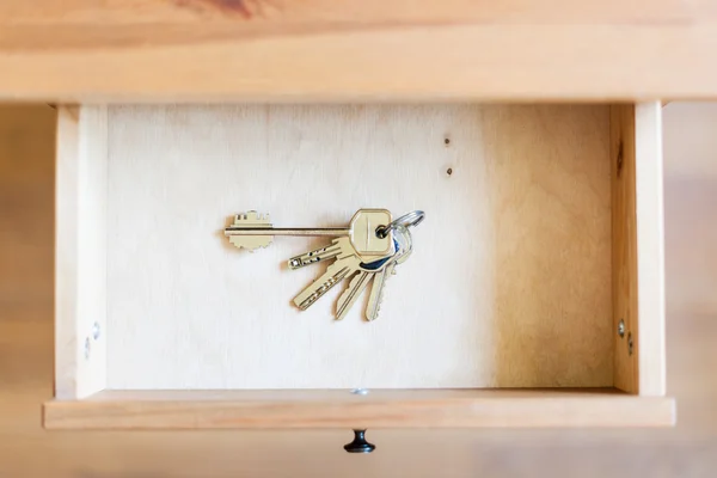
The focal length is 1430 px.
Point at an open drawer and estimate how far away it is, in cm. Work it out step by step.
Location: (451, 308)
Edge pixels: (59, 270), (661, 265)
Size in the image = √((661 − 59)² + (270 − 265)²) = 602 px
Actual size ≈ 38.0 cm
Distance = focal length × actual size / size in the image = 1430 × 38.0 / 602 = 90.3 cm
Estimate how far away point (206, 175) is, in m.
0.905
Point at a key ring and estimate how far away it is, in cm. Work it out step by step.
Location: (402, 222)
Edge pixels: (377, 233), (424, 213)
Size in the image = √((424 − 377)² + (233 − 213)²) = 51 px
Actual size ≈ 3.3 cm
Distance = focal length × actual size / size in the image = 1430 × 3.3 / 51 = 92.5 cm
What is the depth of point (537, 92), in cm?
79.5
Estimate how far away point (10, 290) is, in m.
1.008
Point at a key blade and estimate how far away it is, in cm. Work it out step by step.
Location: (319, 255)
Edge pixels: (289, 265), (347, 240)
Size in the image = √((347 − 289)² + (265 − 240)²) = 63 px
Actual size ≈ 4.0 cm
Distance = focal length × actual size / size in the image = 1430 × 4.0 / 63 = 90.8 cm
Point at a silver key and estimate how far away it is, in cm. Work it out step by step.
Location: (356, 232)
Edge pixels: (225, 231), (392, 233)
Size in the image = √((392 − 225)² + (233 − 231)²) = 167 px
Actual size ≈ 10.5 cm
Distance = focal length × actual size / size in the image = 1430 × 10.5 / 167 = 89.9 cm
